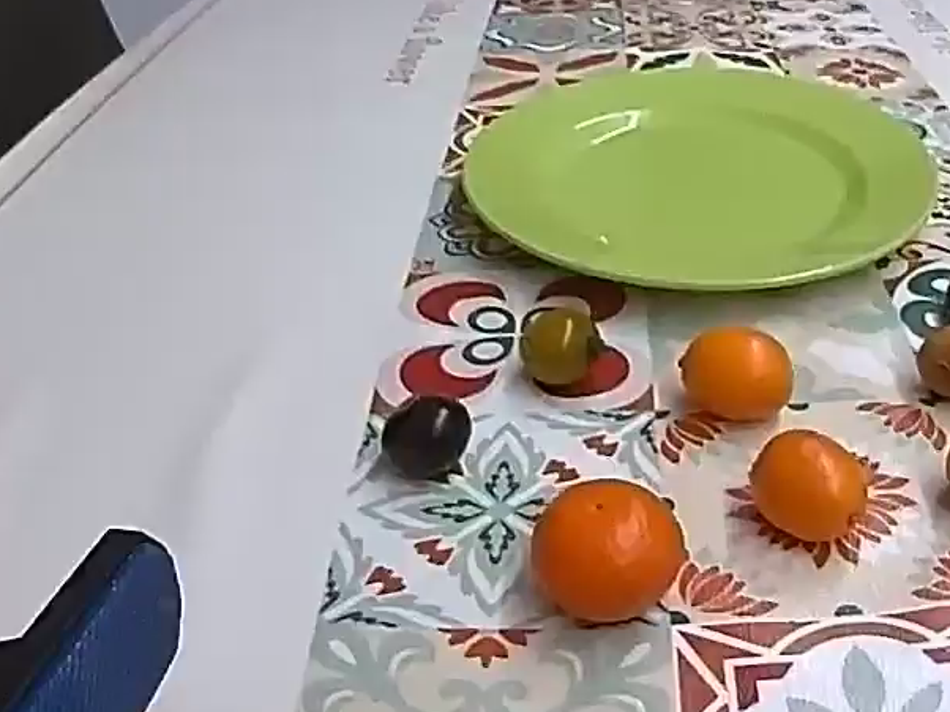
> Is the big tangerine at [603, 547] more than 2 cm in width?
A. Yes
B. No
A
> Does the big tangerine have to move farther from or closer to the camera to get to the green plate at [673, 177]?
A. farther
B. closer
A
> For the green plate at [673, 177] to end up horizontally centred in the image, which way sideways does it need to move?
A. right
B. left
B
